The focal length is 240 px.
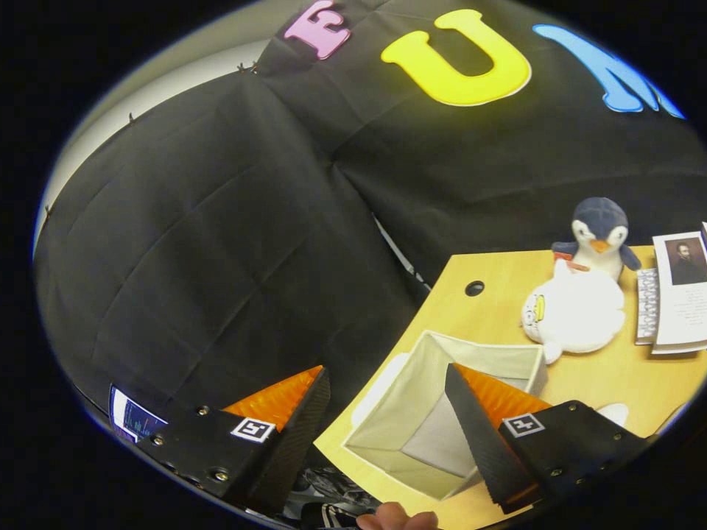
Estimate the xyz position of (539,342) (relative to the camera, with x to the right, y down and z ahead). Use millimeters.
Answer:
(332, 162, 321)

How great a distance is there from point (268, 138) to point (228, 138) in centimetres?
17.4

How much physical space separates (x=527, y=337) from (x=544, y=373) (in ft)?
0.584

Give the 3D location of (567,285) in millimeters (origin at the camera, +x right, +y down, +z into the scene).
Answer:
(335, 33, 270)

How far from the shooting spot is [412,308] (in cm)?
111.4

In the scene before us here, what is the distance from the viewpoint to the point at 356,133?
72.4 cm

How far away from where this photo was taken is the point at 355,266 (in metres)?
0.989

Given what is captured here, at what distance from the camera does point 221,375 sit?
0.707 m

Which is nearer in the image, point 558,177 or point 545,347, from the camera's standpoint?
point 545,347

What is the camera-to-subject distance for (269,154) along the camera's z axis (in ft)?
2.737

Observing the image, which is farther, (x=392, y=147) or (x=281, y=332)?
(x=281, y=332)

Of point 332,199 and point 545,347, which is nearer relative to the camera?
point 545,347

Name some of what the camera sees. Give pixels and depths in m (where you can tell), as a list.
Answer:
- dark shoe [314, 514]
- storage box [424, 420]: 0.339 m
- wooden table [593, 383]
- white plush toy [574, 313]: 0.235 m
- penguin plush [599, 232]

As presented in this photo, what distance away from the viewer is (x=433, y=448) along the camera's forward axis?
28.6 centimetres

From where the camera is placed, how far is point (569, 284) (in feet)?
0.874

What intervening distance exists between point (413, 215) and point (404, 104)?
0.464 meters

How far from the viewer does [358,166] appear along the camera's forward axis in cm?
85.0

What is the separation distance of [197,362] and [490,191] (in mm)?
1137
